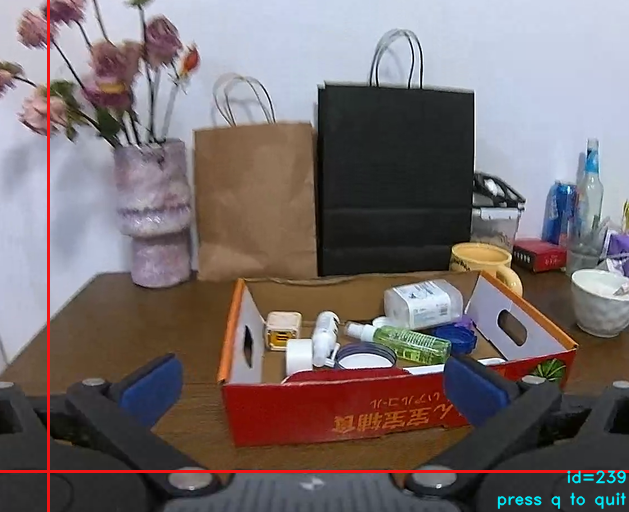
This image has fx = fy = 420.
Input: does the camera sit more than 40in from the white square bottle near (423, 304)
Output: nope
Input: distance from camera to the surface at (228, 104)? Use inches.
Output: 27.3
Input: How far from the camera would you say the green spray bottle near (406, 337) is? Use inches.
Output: 17.9
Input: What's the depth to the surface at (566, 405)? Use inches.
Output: 3.2
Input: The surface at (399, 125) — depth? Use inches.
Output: 24.6
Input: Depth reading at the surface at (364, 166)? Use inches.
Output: 25.2
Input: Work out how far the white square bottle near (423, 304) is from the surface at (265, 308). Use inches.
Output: 7.8
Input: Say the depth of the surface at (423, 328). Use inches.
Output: 19.0
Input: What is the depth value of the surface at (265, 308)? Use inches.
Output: 20.8
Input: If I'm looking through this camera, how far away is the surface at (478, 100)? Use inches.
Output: 28.4
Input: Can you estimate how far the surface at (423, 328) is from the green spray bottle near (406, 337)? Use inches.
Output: 1.6
